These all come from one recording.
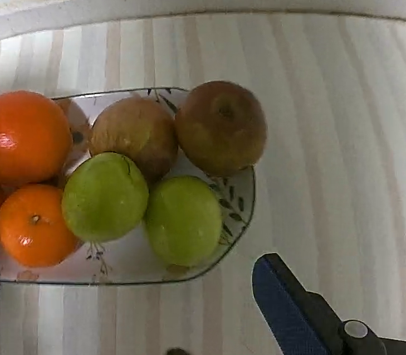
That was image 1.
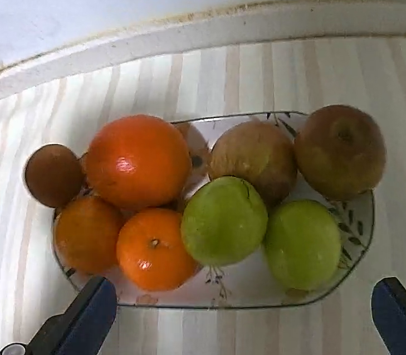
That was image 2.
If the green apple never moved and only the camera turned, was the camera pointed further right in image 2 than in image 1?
no

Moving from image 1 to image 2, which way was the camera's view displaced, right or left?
left

